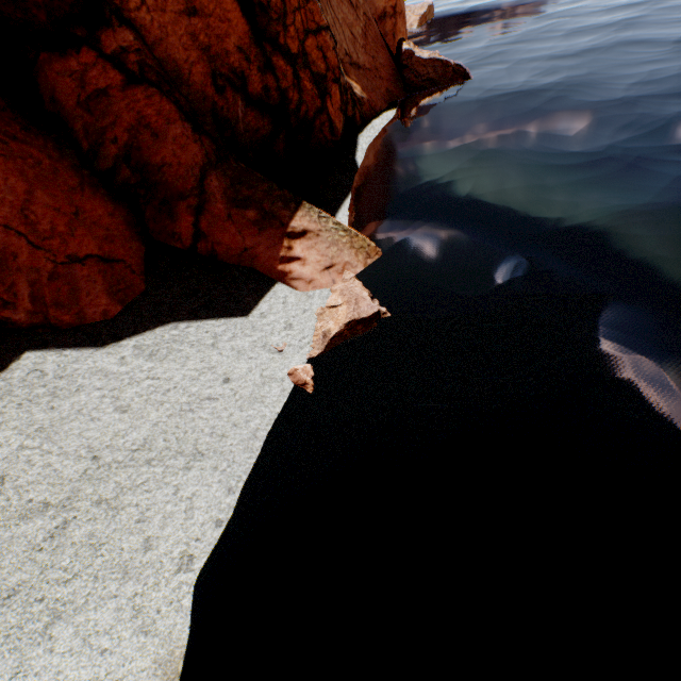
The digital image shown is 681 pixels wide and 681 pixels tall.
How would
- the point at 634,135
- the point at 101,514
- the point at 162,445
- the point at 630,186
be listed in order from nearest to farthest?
the point at 101,514 → the point at 162,445 → the point at 630,186 → the point at 634,135

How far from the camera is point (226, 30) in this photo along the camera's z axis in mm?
13250

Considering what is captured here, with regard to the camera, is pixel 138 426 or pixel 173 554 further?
pixel 138 426

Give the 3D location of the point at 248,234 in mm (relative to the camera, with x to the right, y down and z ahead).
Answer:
(-3033, -3488, 11219)

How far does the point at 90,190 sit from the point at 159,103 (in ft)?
11.6

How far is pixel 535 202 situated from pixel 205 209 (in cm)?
1192

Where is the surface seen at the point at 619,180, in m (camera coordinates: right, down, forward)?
(10.65, -6.11, 12.98)

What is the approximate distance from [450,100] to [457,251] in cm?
1735

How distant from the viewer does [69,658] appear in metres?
5.33

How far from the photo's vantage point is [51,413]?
24.5 ft

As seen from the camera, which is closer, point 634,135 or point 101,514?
point 101,514

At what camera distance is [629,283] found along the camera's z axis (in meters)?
9.39

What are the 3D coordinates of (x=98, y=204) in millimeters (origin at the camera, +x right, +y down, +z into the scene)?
(-7187, -4028, 10109)

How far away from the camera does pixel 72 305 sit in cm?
867

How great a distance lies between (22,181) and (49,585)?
31.2ft

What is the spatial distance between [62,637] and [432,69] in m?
32.8

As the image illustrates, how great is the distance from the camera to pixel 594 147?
15.1m

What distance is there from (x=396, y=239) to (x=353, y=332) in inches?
193

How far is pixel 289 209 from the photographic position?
39.6ft

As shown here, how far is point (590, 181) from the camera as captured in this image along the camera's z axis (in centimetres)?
1327

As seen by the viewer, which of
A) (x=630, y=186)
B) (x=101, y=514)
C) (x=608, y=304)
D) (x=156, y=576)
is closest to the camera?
(x=156, y=576)

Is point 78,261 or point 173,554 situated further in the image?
point 78,261

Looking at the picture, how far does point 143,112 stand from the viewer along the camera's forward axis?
10.8 metres
